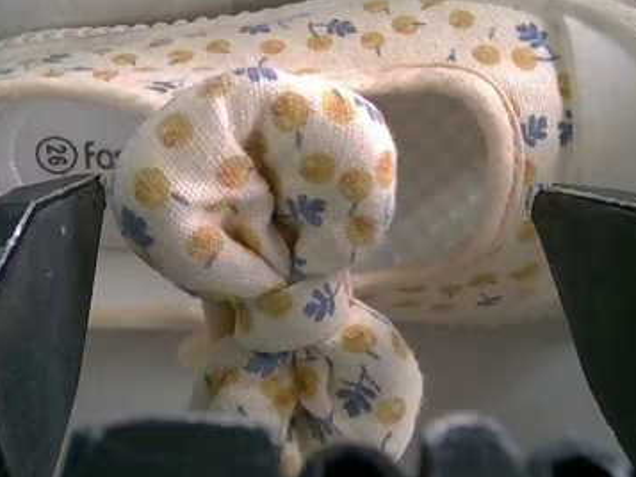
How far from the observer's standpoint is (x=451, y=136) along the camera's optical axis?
0.13 m

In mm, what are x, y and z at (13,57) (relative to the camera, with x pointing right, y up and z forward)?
(-63, 37, 138)

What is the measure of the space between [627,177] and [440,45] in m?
0.04

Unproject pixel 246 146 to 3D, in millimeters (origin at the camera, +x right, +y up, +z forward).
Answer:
(-9, 12, 90)

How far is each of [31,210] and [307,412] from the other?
0.163 ft

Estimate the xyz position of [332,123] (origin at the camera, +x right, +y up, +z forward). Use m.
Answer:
(0.002, 0.015, 0.091)

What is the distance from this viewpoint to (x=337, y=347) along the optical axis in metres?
0.10

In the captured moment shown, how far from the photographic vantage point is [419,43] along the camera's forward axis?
5.08 inches

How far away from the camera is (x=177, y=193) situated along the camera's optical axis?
0.09 m

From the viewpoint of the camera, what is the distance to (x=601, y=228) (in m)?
0.09

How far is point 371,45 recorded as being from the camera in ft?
0.42

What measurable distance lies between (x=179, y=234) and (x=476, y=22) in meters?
0.08

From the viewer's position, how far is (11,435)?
0.214 feet

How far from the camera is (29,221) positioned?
7.7 cm

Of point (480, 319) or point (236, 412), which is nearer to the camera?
point (236, 412)

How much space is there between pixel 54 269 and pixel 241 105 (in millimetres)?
30

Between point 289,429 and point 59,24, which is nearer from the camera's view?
point 289,429

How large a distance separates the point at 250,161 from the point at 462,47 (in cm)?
5.9

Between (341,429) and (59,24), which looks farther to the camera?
(59,24)

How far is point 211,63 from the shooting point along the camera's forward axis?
122 mm

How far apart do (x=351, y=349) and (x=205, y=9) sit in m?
0.09
